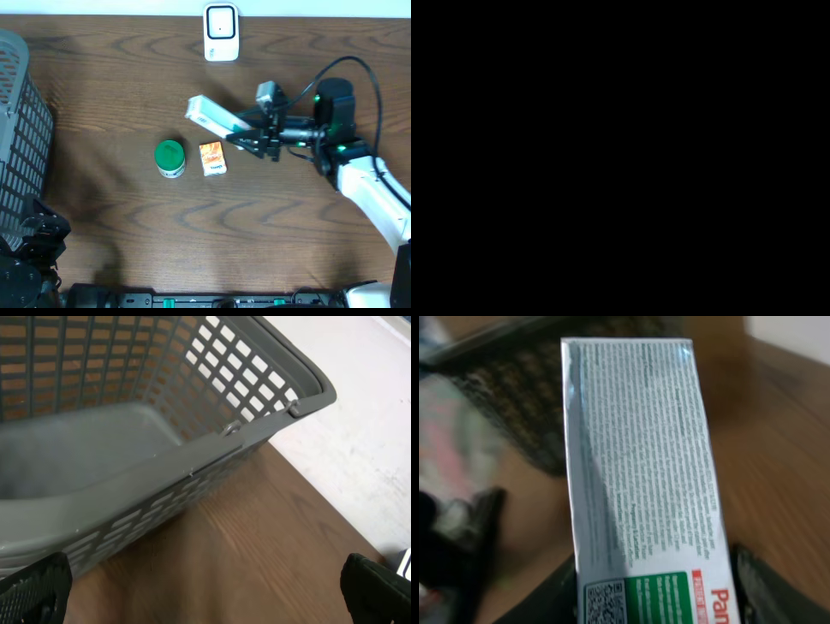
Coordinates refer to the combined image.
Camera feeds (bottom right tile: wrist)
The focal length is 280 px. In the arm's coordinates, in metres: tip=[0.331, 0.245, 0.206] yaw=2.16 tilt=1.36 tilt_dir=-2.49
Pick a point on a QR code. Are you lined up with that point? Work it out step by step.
QR code: pixel (606, 603)
Going straight down, the gripper lands at: (652, 571)
Gap right in the picture ≈ -0.009 m
Gap up in the picture ≈ -0.016 m
Picture right, in the arm's axes = (cos(yaw), sin(yaw)) = (cos(2.16), sin(2.16)) = (-0.556, 0.831)
Picture up, in the arm's axes = (-sin(yaw), cos(yaw)) = (-0.831, -0.556)
Move = gap right × picture right + gap up × picture up = -0.009 × (-0.556, 0.831) + (-0.016) × (-0.831, -0.556) = (0.018, 0.001) m
New position = tip + move = (0.331, 0.245) + (0.018, 0.001) = (0.349, 0.246) m
Length of the move = √(0.018² + 0.001²) = 0.018 m
Lined up (within 0.02 m)? 0.018 < 0.02, so yes
